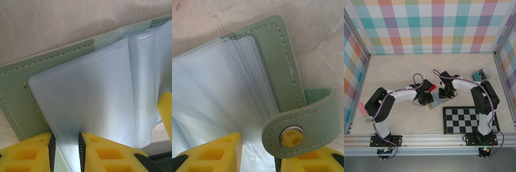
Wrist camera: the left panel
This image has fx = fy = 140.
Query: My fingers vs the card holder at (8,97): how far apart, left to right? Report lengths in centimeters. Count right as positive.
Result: -3.2
